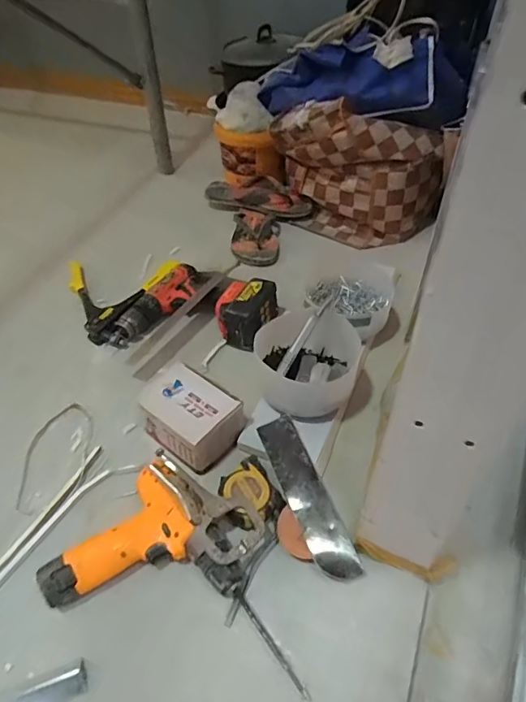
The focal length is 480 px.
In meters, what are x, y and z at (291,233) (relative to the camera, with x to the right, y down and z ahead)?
(0.064, -0.268, 1.096)

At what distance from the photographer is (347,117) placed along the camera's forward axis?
0.890 meters

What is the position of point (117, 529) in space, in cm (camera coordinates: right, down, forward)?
(-17.4, 21.2, 57.1)

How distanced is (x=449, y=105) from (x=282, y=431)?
2.220 ft

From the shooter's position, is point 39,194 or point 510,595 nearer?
point 510,595

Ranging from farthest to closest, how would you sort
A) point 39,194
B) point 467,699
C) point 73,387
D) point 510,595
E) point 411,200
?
point 39,194 > point 411,200 > point 73,387 > point 510,595 > point 467,699

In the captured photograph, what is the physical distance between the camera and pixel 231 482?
0.619m

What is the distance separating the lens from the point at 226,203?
44.67 inches

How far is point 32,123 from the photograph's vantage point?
1616mm

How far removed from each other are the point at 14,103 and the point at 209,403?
1.558 meters

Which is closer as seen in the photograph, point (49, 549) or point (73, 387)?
point (49, 549)

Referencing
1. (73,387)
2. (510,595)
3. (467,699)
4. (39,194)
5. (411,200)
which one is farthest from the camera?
(39,194)

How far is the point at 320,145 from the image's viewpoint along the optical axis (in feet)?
3.117

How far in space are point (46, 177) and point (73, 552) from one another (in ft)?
4.570

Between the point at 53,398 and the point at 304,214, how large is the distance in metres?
0.659

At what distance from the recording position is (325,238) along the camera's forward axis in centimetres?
106.5

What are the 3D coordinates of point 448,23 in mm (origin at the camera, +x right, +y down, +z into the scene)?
(381, -671, 984)

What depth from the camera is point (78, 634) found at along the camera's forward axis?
52.8cm

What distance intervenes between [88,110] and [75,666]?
164.7cm

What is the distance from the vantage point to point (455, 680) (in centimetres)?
52.1

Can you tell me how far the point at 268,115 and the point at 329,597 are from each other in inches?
40.08

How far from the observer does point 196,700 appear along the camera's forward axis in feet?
1.628
